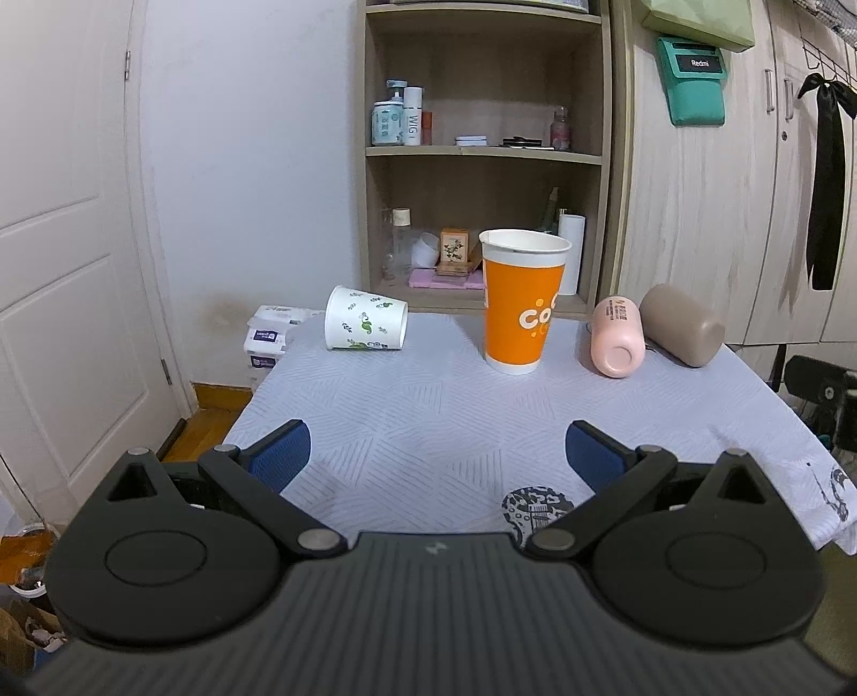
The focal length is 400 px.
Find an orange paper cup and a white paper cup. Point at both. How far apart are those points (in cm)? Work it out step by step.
Orange paper cup: at (525, 262), depth ≈ 35.5 cm
White paper cup: at (361, 320), depth ≈ 42.4 cm
Difference across the image ≈ 16.8 cm
Depth difference = 42.4 - 35.5 = 6.9 cm
Total distance = √(difference across the image² + depth difference²) = √(16.8² + 6.9²) = 18.2 cm
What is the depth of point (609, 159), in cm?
68.9
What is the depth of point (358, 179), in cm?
74.8
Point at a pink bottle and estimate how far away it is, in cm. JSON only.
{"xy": [617, 327], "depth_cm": 39.3}
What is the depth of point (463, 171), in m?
0.986
